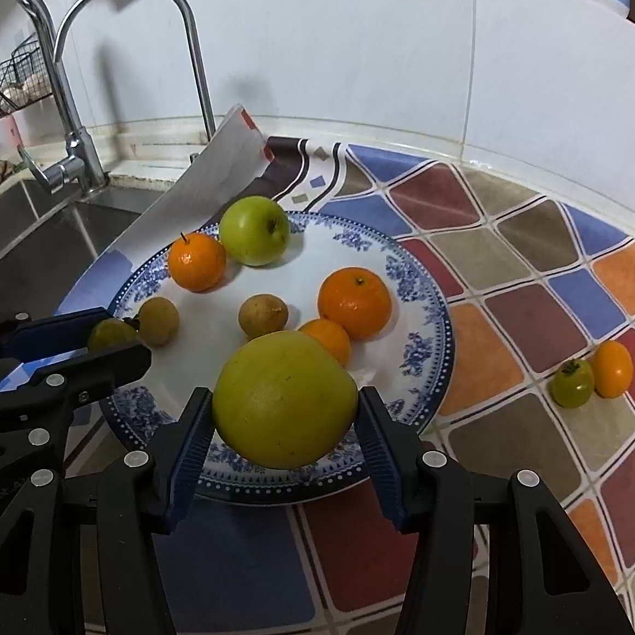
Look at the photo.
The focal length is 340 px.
Question: If things can only be pushed rightward in the camera's view, which of the small dark green fruit near (108, 334) or the green apple should be pushed to widen the gap between them?
A. the small dark green fruit
B. the green apple
Answer: B. the green apple

Question: To turn away from the blue-patterned white plate near (416, 277), should the wrist camera pan right or left?
A. right
B. left
Answer: B. left

Question: If the small dark green fruit near (108, 334) is dragged toward the green apple, which side of the small dark green fruit near (108, 334) trails, left or right?
A. left
B. right
Answer: A. left

Question: In a camera coordinate system whose z axis points into the scene, would the small dark green fruit near (108, 334) sit at a lower z than the green apple?
A. yes
B. no
Answer: A. yes

Question: Which of the green apple or the large yellow-green fruit near (285, 400) sits with a smaller gap to the image's upper border?
A. the large yellow-green fruit
B. the green apple
Answer: B. the green apple

Question: If the photo were rotated 90 degrees clockwise, which would be further right: the small dark green fruit near (108, 334) or the green apple?
A. the small dark green fruit
B. the green apple
Answer: B. the green apple

